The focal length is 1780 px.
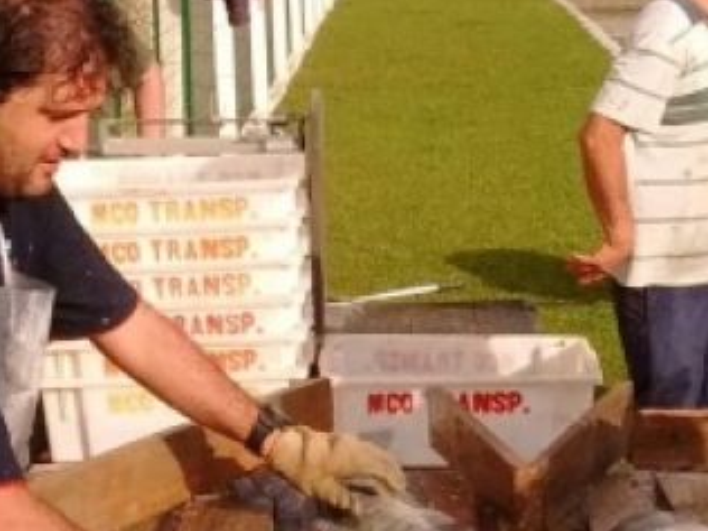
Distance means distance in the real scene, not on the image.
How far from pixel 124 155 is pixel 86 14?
163 inches

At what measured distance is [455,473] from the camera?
428cm

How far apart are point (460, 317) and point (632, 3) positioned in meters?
34.7

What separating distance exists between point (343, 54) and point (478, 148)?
846 centimetres

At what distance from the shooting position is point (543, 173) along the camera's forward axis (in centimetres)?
1420

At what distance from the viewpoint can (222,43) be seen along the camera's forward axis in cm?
1382

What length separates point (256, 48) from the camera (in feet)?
53.7

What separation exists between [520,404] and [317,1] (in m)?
21.1

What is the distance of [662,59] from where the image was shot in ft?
19.9

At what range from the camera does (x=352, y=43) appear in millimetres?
25077

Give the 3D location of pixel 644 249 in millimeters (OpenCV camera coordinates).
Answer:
(1011, -55, 6139)

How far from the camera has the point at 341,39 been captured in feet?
84.4

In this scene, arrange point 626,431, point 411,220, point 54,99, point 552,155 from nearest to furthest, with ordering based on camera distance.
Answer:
point 54,99, point 626,431, point 411,220, point 552,155

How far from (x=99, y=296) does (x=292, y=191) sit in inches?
99.3

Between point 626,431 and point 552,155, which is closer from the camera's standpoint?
point 626,431

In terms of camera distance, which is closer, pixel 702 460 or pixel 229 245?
pixel 702 460

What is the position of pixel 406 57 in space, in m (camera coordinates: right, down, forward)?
(0.70, -2.73, 23.32)

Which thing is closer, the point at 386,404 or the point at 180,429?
the point at 180,429

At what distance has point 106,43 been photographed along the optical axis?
339 centimetres

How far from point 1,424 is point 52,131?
55 cm

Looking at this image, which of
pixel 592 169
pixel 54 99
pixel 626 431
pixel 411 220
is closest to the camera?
pixel 54 99

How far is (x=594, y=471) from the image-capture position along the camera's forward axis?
407 centimetres

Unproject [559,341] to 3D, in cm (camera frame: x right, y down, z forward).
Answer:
(77, 28, 661)
